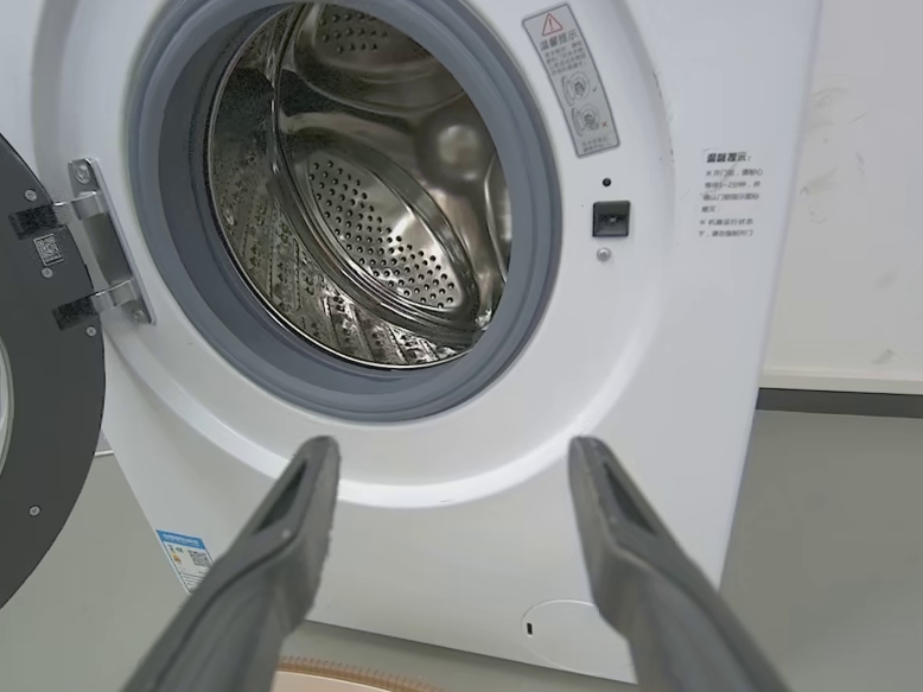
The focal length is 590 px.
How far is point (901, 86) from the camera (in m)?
0.72
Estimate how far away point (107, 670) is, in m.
0.71
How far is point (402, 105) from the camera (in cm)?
72.1
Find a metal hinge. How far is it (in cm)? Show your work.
Location: (86, 211)
Edges: (95, 163), (103, 313)
Span in the image = √((103 − 95)² + (313 − 163)²) = 150 px
True span ≈ 12.1 cm
Distance = focal length × true span / span in the image = 590 × 12.1 / 150 = 47.6 cm
